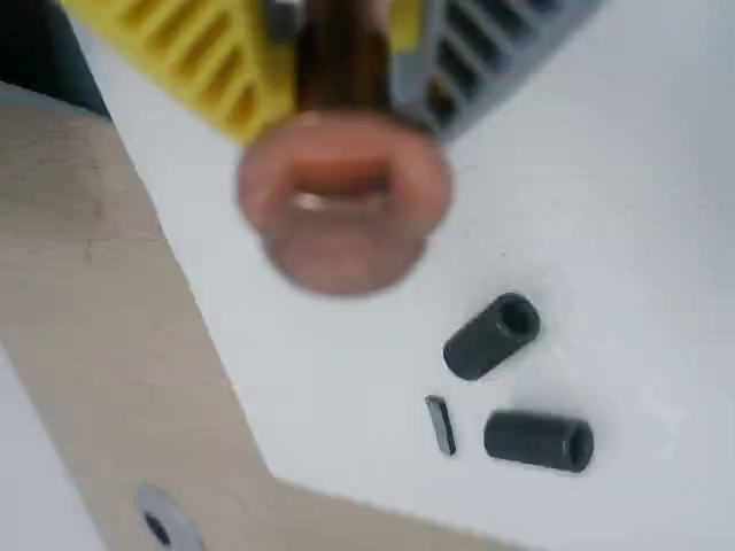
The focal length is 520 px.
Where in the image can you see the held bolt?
[345, 207]

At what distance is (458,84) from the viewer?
85 mm

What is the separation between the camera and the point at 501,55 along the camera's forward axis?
8.0 centimetres

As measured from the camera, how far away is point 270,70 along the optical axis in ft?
0.278
